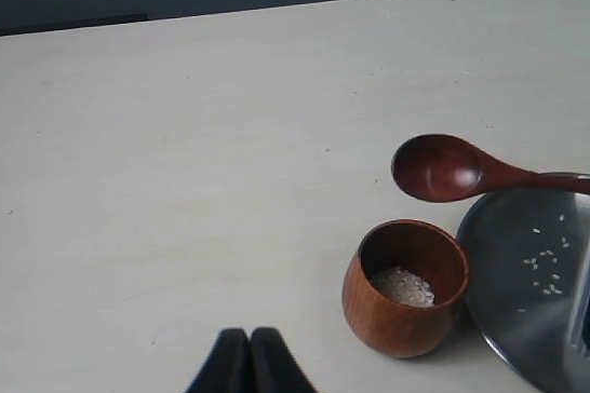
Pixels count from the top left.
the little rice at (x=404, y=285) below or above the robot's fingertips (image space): above
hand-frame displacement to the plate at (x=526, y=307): right 20.7 centimetres, down 12.1 centimetres, forward 24.7 centimetres
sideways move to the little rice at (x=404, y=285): right 11.7 centimetres
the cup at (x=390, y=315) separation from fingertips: 22.5 centimetres
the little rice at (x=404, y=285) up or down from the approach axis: down
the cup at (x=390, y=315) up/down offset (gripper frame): down 9.3 centimetres
